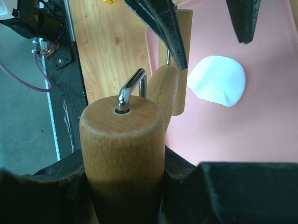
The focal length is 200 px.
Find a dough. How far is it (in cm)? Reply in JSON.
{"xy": [218, 80], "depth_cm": 31.8}
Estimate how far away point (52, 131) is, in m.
0.525
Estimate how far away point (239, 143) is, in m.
0.307
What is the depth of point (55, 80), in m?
0.524
